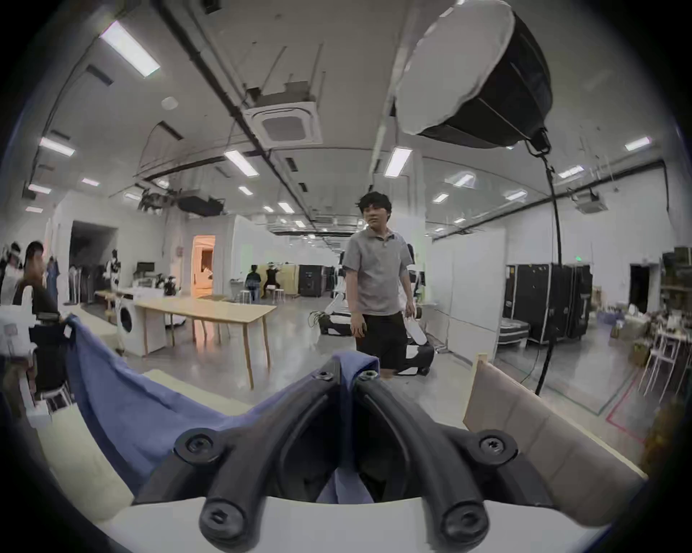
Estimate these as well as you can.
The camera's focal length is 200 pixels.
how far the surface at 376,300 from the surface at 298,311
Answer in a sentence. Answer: distance from the surface at 376,300 to the surface at 298,311 is roughly 4.61 m
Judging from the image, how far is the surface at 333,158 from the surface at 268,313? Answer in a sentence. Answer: The surface at 333,158 and the surface at 268,313 are 6.07 m apart.
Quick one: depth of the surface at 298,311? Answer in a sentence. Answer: Seen from the camera, the surface at 298,311 lies at a depth of 5.64 m.
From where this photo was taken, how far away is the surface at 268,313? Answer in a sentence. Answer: The surface at 268,313 appears at a camera distance of 2.10 m.
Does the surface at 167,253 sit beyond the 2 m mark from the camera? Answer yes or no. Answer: yes
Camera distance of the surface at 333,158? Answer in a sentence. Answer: The surface at 333,158 sits 6.22 m from the camera.
